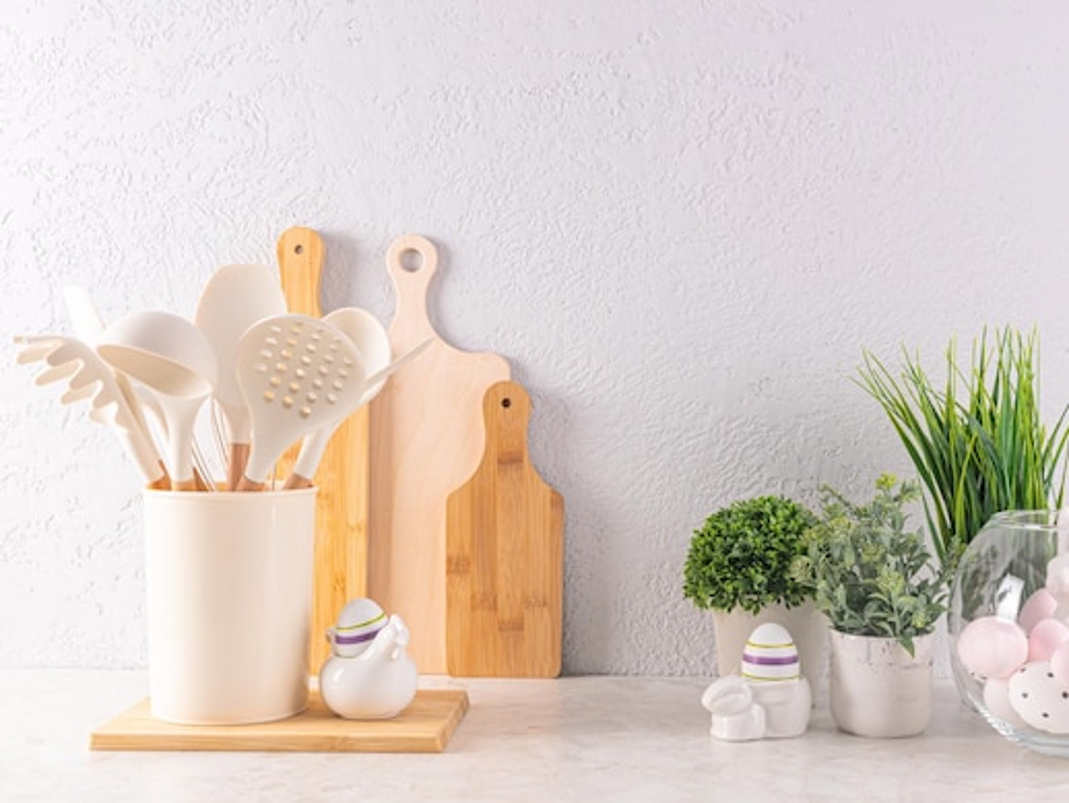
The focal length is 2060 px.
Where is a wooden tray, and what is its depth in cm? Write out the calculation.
Pixel: (296, 731)
Opposite edges: (89, 740), (465, 715)
Apparent size = √((465 − 89)² + (740 − 715)²) = 377 px
Actual size ≈ 23.9 cm
Distance from the camera = focal length × actual size ÷ apparent size = 2060 × 23.9 ÷ 377 = 130.6 cm
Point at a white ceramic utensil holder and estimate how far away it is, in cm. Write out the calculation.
Pixel: (230, 603)
Opposite edges: (225, 723), (232, 494)
Apparent size = √((232 − 225)² + (723 − 494)²) = 229 px
Actual size ≈ 14.7 cm
Distance from the camera = focal length × actual size ÷ apparent size = 2060 × 14.7 ÷ 229 = 132.2 cm
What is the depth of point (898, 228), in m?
1.505
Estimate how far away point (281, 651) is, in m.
1.340
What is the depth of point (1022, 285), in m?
1.505
